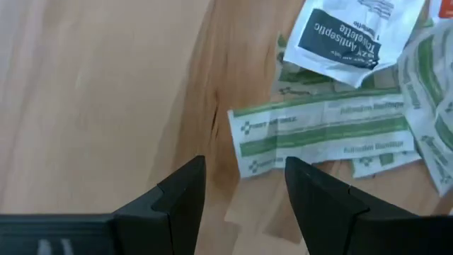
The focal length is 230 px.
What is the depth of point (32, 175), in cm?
11.0
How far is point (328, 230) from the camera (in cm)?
7.1
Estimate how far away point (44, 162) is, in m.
0.110
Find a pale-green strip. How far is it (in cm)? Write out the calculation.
Pixel: (392, 125)
Edge pixels: (240, 149), (406, 122)
Apparent size = sqrt((406 - 240)^2 + (149 - 122)^2) = 168 px
True size: about 8.4 cm
Distance = focal length * true size / apparent size = 230 * 8.4 / 168 = 11.5 cm
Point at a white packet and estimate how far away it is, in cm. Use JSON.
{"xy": [351, 32], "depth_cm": 10.5}
